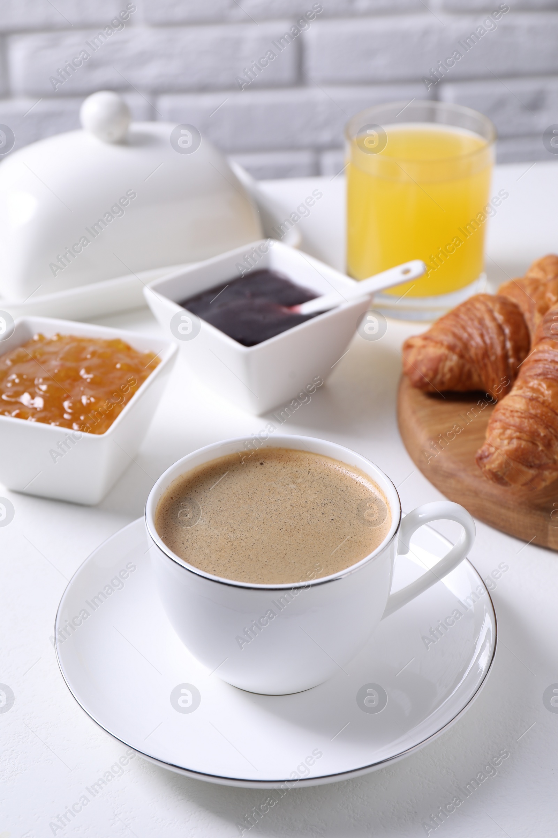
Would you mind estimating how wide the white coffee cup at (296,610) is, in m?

0.084

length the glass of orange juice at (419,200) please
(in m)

0.107

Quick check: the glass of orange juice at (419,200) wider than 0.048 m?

Yep

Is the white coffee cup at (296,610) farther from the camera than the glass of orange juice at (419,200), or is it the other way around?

glass of orange juice

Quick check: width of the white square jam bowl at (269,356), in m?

0.090

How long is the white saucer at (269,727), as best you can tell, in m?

0.144

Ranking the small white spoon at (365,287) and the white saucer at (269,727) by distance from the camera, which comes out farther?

small white spoon

